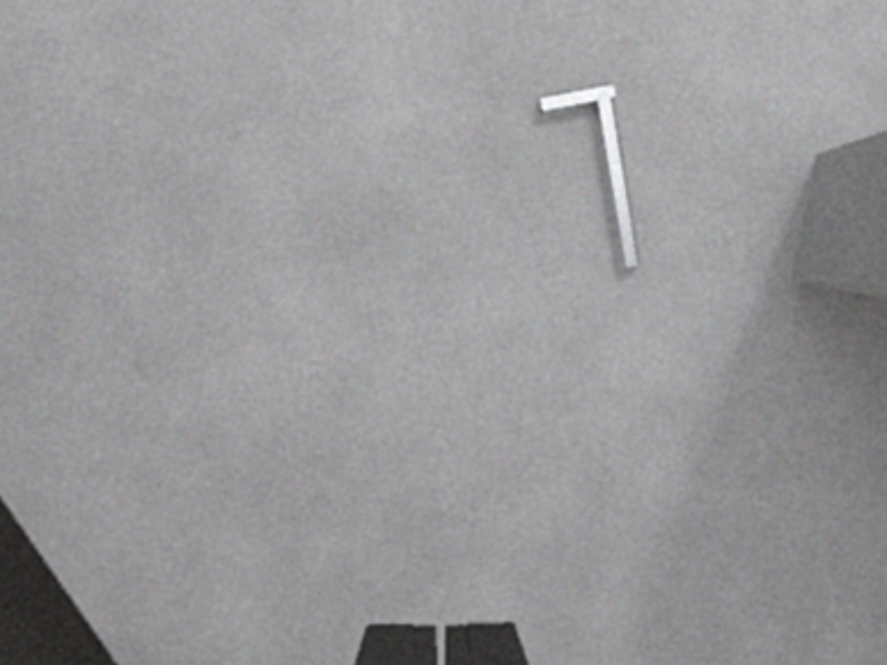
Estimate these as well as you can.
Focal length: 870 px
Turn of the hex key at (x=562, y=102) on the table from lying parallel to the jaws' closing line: 80°
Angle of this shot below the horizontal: 85°
